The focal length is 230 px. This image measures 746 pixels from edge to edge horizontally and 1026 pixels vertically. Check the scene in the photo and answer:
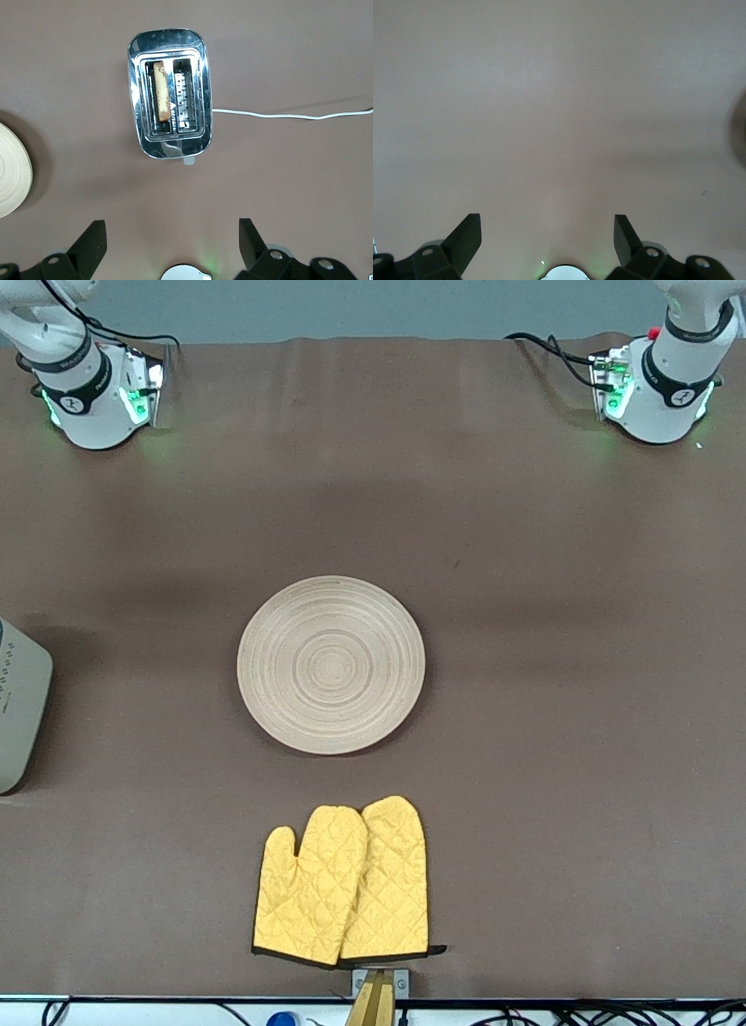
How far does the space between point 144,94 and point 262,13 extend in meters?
0.397

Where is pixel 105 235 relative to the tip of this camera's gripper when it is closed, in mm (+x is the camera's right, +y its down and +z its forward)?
(-46, 5, -9)

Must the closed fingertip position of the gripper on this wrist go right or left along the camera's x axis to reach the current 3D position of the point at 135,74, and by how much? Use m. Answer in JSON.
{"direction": "left", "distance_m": 0.087}

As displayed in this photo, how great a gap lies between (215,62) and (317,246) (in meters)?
0.675

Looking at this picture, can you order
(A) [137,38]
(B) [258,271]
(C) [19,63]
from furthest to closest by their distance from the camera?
(C) [19,63] > (A) [137,38] > (B) [258,271]

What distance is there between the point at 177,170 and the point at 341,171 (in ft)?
1.646

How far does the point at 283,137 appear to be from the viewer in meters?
0.651

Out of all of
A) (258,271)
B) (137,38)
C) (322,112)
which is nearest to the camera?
(258,271)

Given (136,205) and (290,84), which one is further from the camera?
(136,205)

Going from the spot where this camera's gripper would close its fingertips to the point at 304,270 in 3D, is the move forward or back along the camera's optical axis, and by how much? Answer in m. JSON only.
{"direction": "back", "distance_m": 0.064}

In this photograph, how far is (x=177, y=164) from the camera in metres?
0.649

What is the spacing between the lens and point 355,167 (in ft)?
2.247

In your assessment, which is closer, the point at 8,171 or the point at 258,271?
the point at 258,271

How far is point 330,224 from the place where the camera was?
2.367 feet

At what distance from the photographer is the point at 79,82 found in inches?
23.06

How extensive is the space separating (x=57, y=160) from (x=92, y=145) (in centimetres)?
10.9

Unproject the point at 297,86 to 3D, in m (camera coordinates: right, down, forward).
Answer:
(0.303, -0.151, 0.624)

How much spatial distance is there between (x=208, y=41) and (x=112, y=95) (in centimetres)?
28.9

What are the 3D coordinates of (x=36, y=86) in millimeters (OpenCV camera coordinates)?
(-394, -143, 581)

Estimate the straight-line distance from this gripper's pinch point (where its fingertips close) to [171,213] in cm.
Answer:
54.0

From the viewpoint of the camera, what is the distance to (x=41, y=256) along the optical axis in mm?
678

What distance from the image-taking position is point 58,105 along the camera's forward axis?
0.594 m

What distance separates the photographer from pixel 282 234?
718 mm

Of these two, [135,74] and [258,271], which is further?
[135,74]

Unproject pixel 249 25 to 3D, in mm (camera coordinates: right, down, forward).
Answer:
(159, -300, 584)

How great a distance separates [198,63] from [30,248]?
0.723 meters

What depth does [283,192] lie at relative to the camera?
688 millimetres
